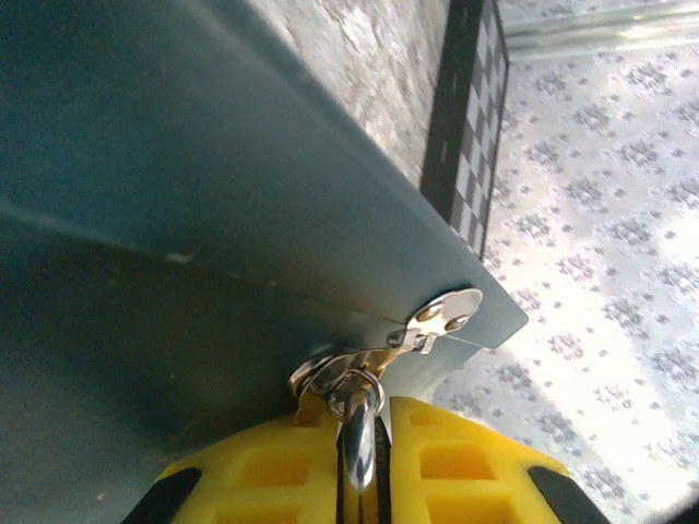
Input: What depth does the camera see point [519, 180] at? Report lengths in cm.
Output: ~62.8 centimeters
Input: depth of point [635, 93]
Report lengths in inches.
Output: ~23.1 inches
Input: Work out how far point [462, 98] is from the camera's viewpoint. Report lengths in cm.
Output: ~44.8 centimeters
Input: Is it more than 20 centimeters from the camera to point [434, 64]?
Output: yes
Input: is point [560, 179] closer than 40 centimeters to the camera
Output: no
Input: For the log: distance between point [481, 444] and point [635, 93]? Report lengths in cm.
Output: ~69.1 centimeters
